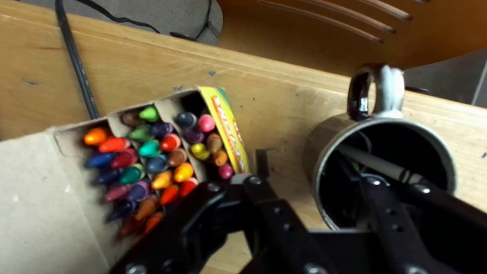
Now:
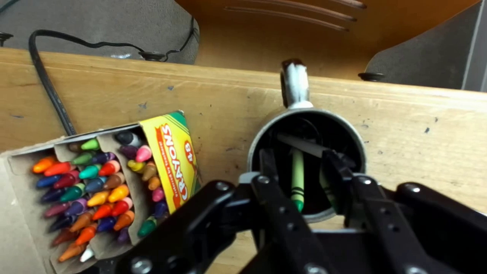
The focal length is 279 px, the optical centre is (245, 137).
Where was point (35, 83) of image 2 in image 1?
[58, 48]
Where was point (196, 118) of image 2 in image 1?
[236, 111]
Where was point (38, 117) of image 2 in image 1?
[55, 87]
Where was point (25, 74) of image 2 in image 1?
[48, 36]
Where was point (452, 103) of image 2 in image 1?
out of view
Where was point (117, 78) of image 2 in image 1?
[153, 55]
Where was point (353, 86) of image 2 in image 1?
[410, 98]
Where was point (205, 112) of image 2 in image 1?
[247, 105]
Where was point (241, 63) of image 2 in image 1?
hidden
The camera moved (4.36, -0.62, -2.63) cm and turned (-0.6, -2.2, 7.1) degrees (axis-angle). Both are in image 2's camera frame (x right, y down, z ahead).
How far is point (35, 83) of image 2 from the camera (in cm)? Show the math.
In image 1: (58, 48)
Lens distortion: small
Without the rotation = (58, 48) rotated by (0.6, 2.2, -7.1) degrees = (63, 70)
Disparity in x = 63 - 35 = 28 px
Pixels from centre = 63 - 245 = -182 px
Depth = (focal length × move right - pixels from centre × move ahead) / disparity = (279 × 4.36 - (-182) × (-2.63)) / 28 = (1216.44 - 478.66) / 28 = 737.78 / 28 = 26.3 cm
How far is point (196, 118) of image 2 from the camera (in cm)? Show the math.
In image 1: (236, 111)
Lens distortion: small
Without the rotation = (236, 111) rotated by (0.6, 2.2, -7.1) degrees = (243, 109)
Disparity in x = 243 - 196 = 47 px
Pixels from centre = 243 - 245 = -2 px
Depth = (focal length × move right - pixels from centre × move ahead) / disparity = (279 × 4.36 - (-2) × (-2.63)) / 47 = (1216.44 - 5.26) / 47 = 1211.18 / 47 = 25.8 cm
